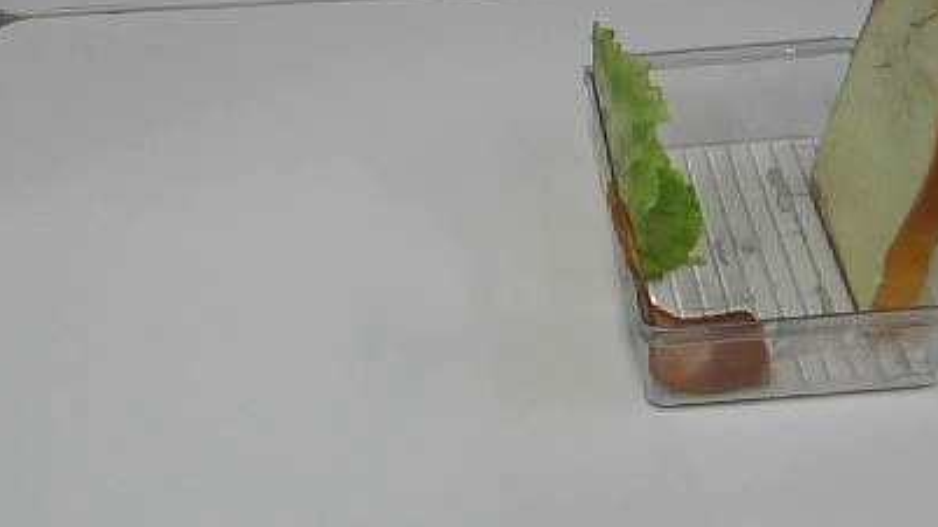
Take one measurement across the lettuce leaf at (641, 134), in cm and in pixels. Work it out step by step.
True span ~ 11.0 cm
Edge pixels: (612, 31), (678, 265)
Apparent span = sqrt((678 - 612)**2 + (265 - 31)**2) = 243 px
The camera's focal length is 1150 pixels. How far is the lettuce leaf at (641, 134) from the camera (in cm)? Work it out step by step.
Distance from the camera = focal length * true span / apparent span = 1150 * 11.0 / 243 = 52.1 cm
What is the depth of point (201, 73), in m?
0.65
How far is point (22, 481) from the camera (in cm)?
45.8
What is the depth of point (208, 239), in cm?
55.2
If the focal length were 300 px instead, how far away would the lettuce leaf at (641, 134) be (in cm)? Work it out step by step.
Distance from the camera = focal length * true span / apparent span = 300 * 11.0 / 243 = 13.6 cm
